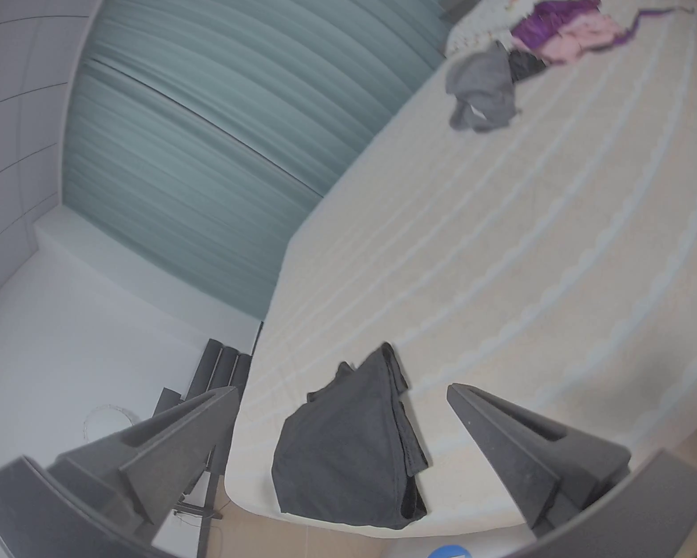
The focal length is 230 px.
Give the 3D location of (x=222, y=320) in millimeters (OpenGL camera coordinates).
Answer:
(-1357, -452, -2273)

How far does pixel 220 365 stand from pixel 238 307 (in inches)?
28.14

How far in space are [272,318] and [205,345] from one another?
5.837ft

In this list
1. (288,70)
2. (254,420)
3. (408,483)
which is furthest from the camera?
(288,70)

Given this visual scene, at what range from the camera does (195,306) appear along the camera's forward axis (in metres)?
2.127

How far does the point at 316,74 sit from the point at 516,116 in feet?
4.500

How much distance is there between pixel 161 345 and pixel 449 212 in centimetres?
277.8

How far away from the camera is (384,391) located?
11.62 inches

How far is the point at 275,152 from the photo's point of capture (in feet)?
4.780

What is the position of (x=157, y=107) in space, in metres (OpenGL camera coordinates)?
(-1.378, 1.250, -1.097)

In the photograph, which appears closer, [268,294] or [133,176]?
[133,176]

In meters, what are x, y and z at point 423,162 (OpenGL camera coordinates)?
(0.199, 0.302, -0.551)

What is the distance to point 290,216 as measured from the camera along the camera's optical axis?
179.5 centimetres

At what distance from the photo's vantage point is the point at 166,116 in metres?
1.158

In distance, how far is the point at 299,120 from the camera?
132.8cm

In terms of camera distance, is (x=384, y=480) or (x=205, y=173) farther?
(x=205, y=173)

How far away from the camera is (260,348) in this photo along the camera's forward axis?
0.880 m

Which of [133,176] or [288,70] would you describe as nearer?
[288,70]

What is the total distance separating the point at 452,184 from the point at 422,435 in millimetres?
421

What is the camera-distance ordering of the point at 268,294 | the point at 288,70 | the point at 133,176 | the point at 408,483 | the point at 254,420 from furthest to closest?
1. the point at 268,294
2. the point at 133,176
3. the point at 288,70
4. the point at 254,420
5. the point at 408,483

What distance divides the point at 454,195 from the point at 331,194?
101.3 centimetres

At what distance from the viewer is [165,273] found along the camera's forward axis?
2059 mm

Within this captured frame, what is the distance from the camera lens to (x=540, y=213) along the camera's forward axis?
0.237m
